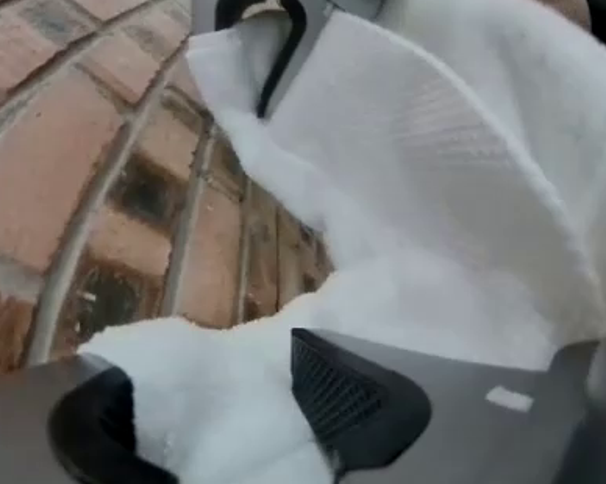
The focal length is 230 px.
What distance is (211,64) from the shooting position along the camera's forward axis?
0.443 ft

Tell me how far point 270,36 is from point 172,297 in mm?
199

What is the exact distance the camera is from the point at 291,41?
0.14m

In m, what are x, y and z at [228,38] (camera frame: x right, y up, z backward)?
(-0.043, 0.142, -0.125)

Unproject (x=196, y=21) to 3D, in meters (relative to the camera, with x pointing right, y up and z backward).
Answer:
(-0.064, 0.153, -0.111)

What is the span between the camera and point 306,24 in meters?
0.13

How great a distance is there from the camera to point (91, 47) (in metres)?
0.08

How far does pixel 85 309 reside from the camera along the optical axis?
6.9 cm

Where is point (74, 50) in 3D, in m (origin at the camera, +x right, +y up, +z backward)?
(-0.125, 0.113, -0.069)

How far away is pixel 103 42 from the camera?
0.288ft

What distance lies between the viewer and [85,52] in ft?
0.25

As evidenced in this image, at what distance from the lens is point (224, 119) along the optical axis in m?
0.17

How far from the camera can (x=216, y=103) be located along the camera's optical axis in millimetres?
160
